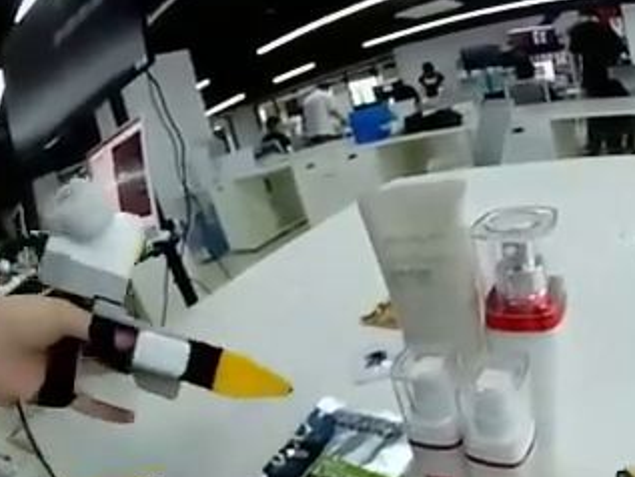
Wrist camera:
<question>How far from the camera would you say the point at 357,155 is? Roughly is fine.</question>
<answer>2.8 m.</answer>
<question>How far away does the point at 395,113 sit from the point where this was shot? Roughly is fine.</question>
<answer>Approximately 2.9 m.</answer>
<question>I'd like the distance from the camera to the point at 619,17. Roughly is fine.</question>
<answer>It's 3.7 m away.</answer>
